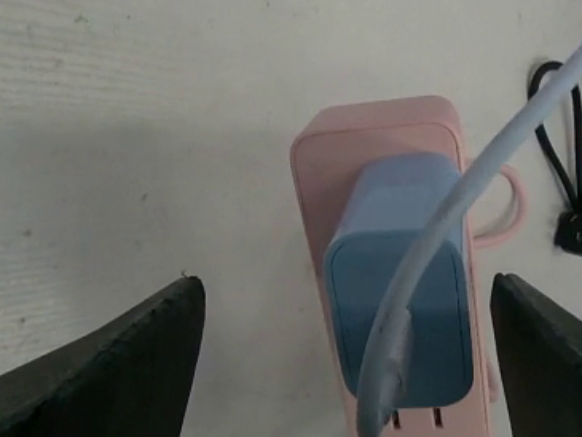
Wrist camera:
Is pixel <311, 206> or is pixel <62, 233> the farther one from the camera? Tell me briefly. Pixel <62, 233>, I'd say.
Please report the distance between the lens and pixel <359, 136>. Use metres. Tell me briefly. Estimated at 0.151 m.
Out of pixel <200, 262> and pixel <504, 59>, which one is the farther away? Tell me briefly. Pixel <504, 59> is further.
